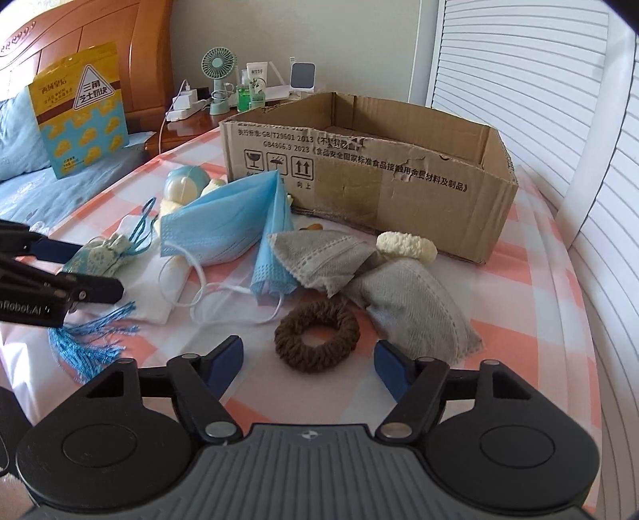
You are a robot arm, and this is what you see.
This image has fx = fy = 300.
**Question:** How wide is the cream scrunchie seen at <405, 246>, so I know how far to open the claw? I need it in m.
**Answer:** 0.016 metres

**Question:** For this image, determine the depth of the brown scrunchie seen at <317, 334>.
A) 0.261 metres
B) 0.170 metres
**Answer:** B)

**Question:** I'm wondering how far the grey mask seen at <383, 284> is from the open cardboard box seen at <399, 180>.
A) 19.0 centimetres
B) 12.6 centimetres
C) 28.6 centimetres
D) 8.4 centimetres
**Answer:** D)

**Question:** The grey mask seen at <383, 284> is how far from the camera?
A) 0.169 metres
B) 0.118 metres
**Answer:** A)

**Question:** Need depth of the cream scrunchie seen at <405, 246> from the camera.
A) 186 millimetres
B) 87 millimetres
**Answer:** A)

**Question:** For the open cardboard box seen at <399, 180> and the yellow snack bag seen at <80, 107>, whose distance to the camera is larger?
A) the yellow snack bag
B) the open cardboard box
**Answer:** A)

